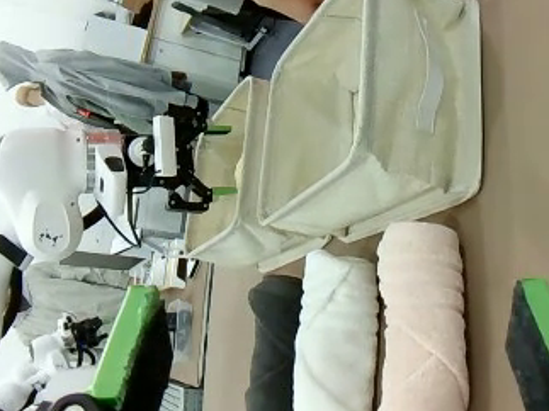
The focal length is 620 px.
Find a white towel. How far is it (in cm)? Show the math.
Position in the image: (335, 352)
Edges: (294, 349), (375, 355)
Size in the image = sqrt((375 - 294)**2 + (355 - 349)**2) = 81 px
True size ~ 8.7 cm
Depth = focal length * true size / size in the image = 620 * 8.7 / 81 = 66.6 cm
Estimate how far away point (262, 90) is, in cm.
81.4
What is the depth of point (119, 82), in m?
2.96
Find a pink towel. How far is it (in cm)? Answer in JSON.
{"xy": [420, 345], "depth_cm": 49.1}
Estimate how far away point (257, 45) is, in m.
4.47
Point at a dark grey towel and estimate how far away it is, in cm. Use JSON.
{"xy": [272, 355], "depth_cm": 75.5}
